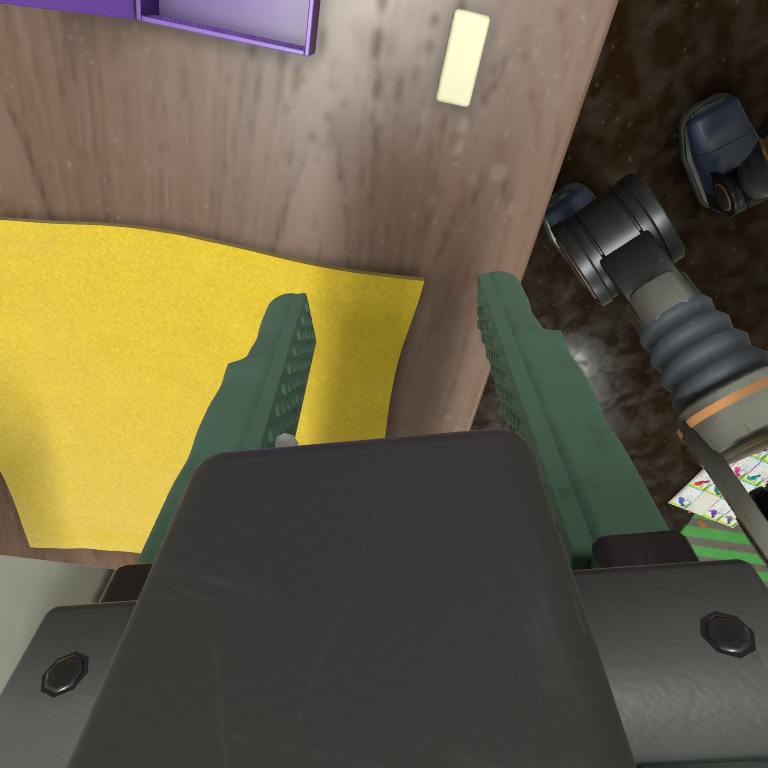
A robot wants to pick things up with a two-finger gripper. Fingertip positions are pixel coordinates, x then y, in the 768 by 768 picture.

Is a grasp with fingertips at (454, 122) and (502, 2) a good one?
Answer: Yes

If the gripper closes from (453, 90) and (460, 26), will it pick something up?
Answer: No

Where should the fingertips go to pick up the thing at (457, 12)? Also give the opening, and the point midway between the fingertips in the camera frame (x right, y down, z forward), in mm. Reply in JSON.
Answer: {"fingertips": [[418, 50], [502, 67]], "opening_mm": 39, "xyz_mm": [34, -146, 253]}

